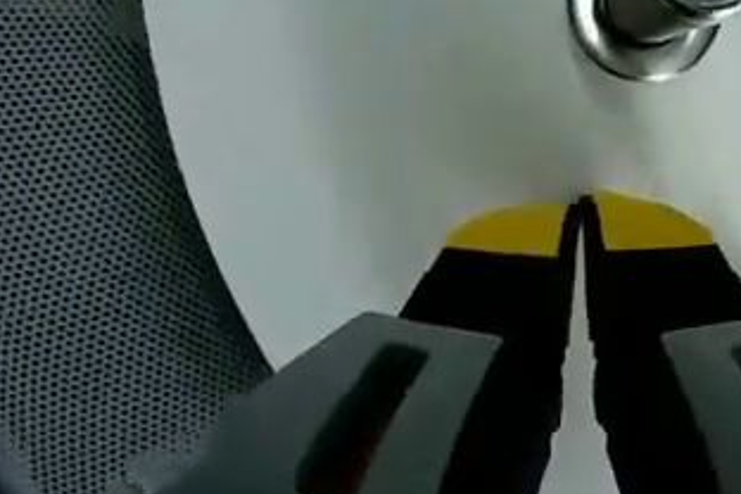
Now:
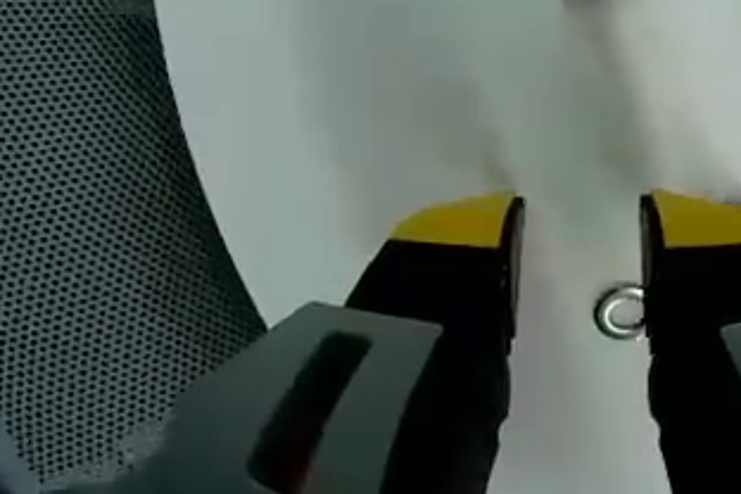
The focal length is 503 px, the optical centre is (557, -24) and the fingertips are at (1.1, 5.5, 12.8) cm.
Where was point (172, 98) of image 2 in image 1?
[163, 120]
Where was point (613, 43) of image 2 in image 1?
[634, 127]
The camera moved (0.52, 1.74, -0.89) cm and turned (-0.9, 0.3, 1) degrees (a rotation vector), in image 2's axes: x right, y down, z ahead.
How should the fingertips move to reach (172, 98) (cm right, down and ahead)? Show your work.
Match in image 1: (163, 120)
Lens distortion: too large to triangulate
Depth by eye ~ 14.1 cm
Right of the camera ~ -14.2 cm
Down from the camera ~ 4.5 cm
Offset = (right, down, depth) - fingertips = (-14.2, 4.5, 14.1) - (1.1, 5.5, 12.8) = (-15.3, -1.0, 1.3) cm
Is that point where the fingertips would close? no
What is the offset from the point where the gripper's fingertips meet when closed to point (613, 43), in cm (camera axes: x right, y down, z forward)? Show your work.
Match in image 1: (634, 127)
Lens distortion: small
With the camera's turn undone = (634, 127) rotated by (0.9, -0.3, -1) degrees = (634, 117)
Shift in y = 117 - 43 = 74 px
Pixels from centre = 117 - (-24) = 141 px
Depth = (focal length * move down - pixels from centre * move ahead) / shift = (503 * 1.74 - 141 * (-0.89)) / 74 = (875.22 - (-125.49)) / 74 = 1000.71 / 74 = 13.5 cm
Right of the camera = (x - centre x) * depth / focal length = (613 - 557) * 13.5 / 503 = 1.5 cm
Down from the camera = (y - centre y) * depth / focal length = (43 - (-24)) * 13.5 / 503 = 1.8 cm
Offset = (right, down, depth) - fingertips = (1.5, 1.8, 13.5) - (1.1, 5.5, 12.8) = (0.4, -3.7, 0.7) cm
Is that point where the fingertips would close? no
